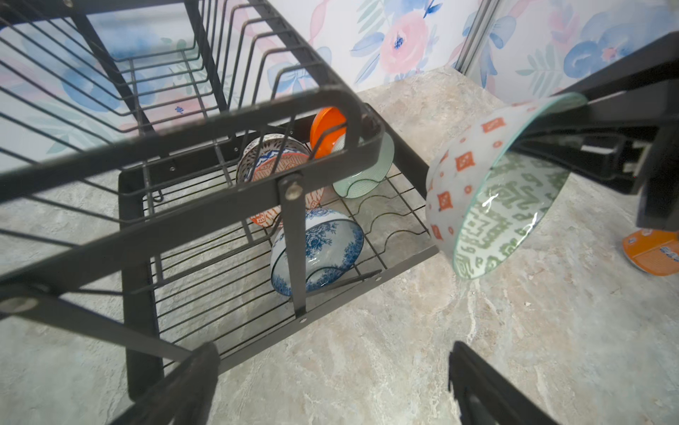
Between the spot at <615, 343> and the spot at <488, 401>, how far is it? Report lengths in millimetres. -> 417 mm
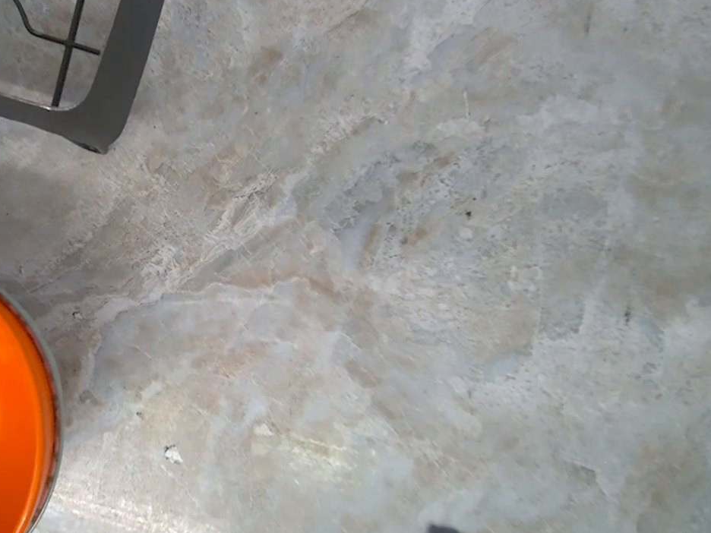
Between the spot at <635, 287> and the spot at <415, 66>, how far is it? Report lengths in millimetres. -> 131 mm
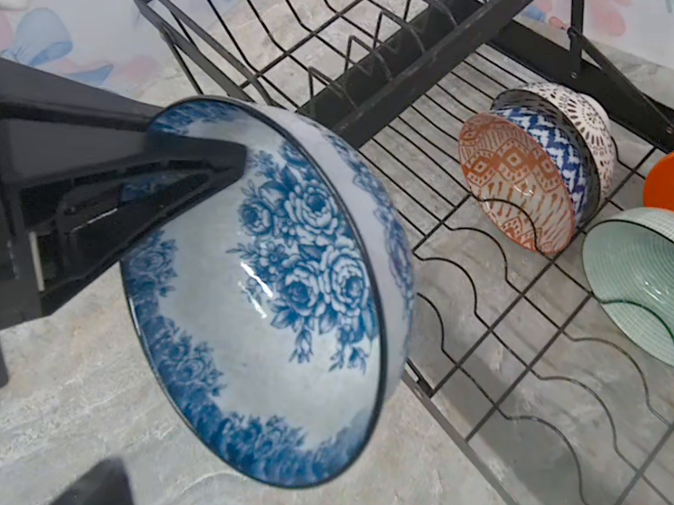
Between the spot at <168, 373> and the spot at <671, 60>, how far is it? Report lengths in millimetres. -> 530 mm
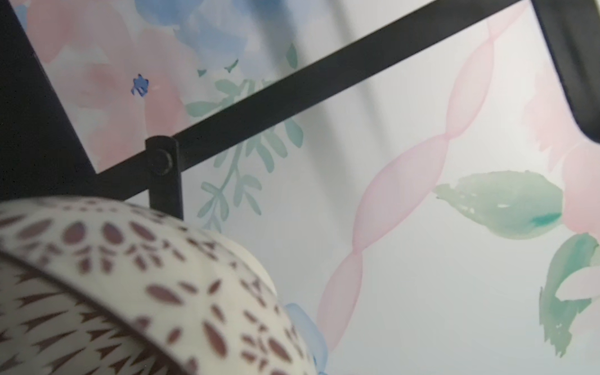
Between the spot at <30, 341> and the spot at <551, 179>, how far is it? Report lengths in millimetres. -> 294 mm
